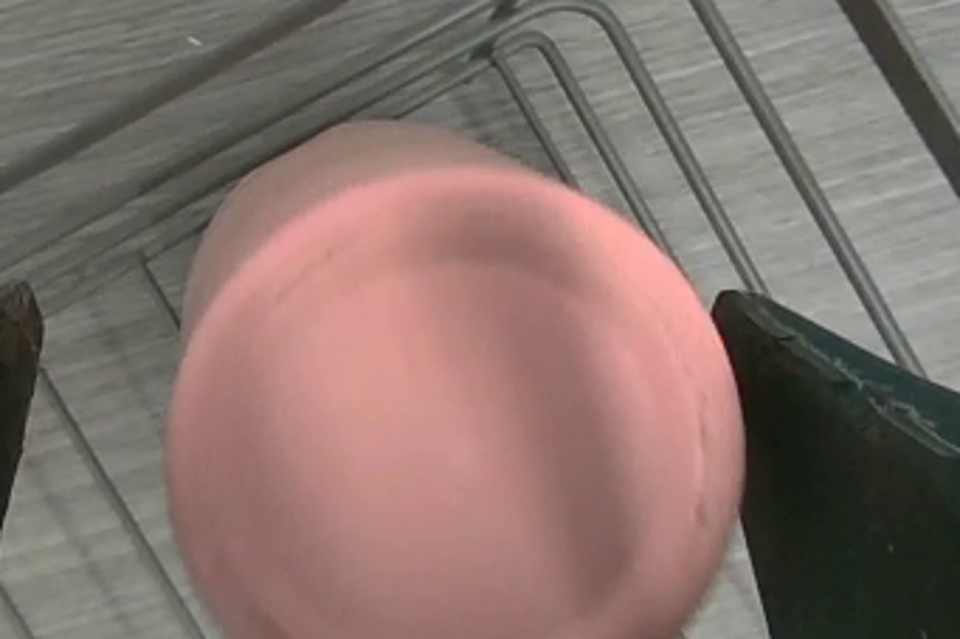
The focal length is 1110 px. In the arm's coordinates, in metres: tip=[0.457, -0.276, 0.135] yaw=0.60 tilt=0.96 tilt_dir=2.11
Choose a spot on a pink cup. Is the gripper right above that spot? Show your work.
Pink cup: pixel (454, 409)
Spot straight below the gripper: (386, 318)
Offset right in the image ≈ 0.004 m
Offset up in the image ≈ -0.007 m
Image right, in the arm's axes = (cos(yaw), sin(yaw)) = (cos(0.60), sin(0.60)) = (0.825, 0.565)
Image up, in the arm's axes = (-sin(yaw), cos(yaw)) = (-0.565, 0.825)
Move = offset right · image right + offset up · image up = 0.004 · (0.825, 0.565) + (-0.007) · (-0.565, 0.825) = (0.007, -0.004) m
Goal = tip + move = (0.457, -0.276) + (0.007, -0.004) = (0.464, -0.280) m
Length of the move = √(0.007² + (-0.004)²) = 0.008 m
Lined up (within 0.02 m)? 0.008 < 0.02, so yes
